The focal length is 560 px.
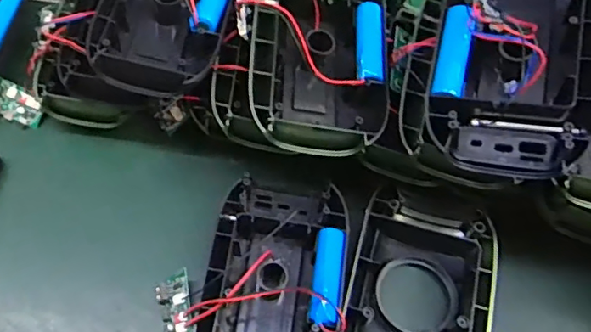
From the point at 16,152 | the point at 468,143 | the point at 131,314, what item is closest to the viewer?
the point at 468,143

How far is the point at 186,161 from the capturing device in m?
0.471

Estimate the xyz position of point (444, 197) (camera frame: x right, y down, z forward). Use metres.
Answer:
(0.114, 0.024, 0.450)

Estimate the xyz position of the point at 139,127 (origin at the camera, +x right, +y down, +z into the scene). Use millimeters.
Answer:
(-138, -34, 476)

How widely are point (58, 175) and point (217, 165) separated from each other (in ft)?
0.447

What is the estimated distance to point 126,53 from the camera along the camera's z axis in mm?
421

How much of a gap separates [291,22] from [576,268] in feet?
0.915

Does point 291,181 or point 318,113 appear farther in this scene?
point 291,181

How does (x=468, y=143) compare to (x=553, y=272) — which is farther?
(x=553, y=272)

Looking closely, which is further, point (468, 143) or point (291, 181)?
point (291, 181)

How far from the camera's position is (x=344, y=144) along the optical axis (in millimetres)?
384

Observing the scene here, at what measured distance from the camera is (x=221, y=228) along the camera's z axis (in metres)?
0.419

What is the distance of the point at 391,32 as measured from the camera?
1.459ft

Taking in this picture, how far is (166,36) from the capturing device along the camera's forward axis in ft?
1.463

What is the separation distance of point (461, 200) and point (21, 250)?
346 mm

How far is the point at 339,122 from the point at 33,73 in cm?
26.3

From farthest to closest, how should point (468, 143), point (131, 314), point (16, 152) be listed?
point (16, 152)
point (131, 314)
point (468, 143)

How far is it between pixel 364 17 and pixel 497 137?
0.131m

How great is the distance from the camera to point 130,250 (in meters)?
0.436

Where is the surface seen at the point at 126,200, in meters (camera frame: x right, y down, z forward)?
(-0.143, 0.029, 0.457)

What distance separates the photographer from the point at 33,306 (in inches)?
15.75

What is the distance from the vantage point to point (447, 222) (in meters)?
0.452

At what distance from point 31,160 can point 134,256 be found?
0.409 feet
